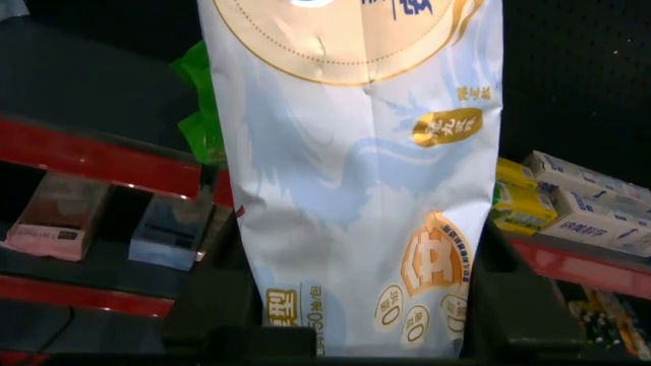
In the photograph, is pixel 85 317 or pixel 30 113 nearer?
pixel 30 113

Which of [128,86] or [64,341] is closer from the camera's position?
[128,86]

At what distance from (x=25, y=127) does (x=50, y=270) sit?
1.378 ft

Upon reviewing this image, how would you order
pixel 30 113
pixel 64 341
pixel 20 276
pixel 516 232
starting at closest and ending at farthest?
pixel 30 113 < pixel 516 232 < pixel 20 276 < pixel 64 341

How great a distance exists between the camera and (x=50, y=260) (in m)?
0.608

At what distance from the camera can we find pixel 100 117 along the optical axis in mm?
331

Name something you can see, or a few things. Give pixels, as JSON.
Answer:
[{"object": "tall white bag", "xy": [356, 183]}]

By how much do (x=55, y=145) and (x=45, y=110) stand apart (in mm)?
37

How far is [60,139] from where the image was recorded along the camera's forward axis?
31.0 cm

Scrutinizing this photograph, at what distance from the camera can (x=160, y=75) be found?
389 mm

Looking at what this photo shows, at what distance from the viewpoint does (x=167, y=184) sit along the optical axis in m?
0.335

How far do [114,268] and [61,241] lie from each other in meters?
0.100

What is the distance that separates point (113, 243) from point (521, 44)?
80.8 centimetres

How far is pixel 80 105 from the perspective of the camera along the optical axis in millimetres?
332

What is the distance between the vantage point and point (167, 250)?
654mm

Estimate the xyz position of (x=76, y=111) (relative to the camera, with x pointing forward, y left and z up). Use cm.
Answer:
(32.6, 23.6, 7.2)

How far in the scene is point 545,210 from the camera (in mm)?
392

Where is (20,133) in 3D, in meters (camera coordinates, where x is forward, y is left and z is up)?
(0.304, 0.269, 0.046)
